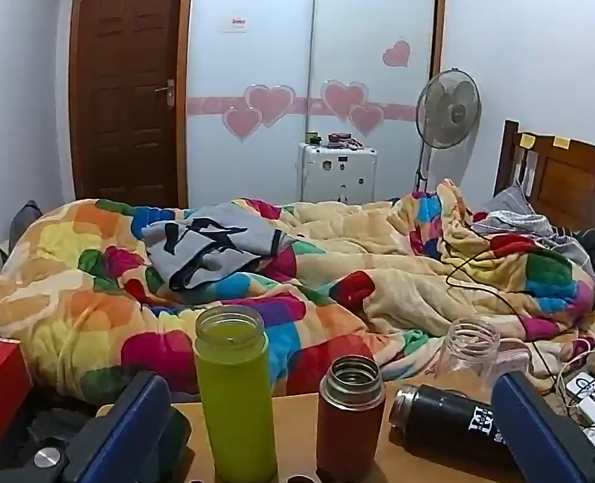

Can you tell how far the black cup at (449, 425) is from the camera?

around 0.350 m

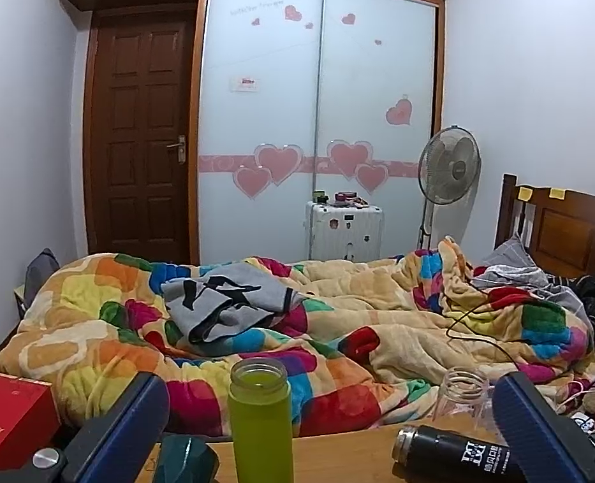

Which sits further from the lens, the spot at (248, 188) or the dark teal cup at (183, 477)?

the spot at (248, 188)

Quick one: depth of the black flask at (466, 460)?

around 0.373 m

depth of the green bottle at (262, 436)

around 0.340 m

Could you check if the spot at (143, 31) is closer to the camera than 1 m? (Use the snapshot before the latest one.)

nope

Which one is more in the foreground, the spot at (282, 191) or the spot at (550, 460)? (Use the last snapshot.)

the spot at (550, 460)

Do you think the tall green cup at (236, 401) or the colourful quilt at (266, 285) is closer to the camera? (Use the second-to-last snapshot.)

the tall green cup

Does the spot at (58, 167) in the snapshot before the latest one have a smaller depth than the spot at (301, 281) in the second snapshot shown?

nope

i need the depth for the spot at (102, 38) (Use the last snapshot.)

around 2.394 m

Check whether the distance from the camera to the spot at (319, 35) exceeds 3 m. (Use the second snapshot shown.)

nope

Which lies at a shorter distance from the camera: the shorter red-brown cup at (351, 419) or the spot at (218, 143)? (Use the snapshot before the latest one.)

the shorter red-brown cup at (351, 419)

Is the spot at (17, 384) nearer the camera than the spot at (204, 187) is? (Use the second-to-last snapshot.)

yep

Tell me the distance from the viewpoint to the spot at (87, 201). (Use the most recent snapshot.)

around 2.660 m

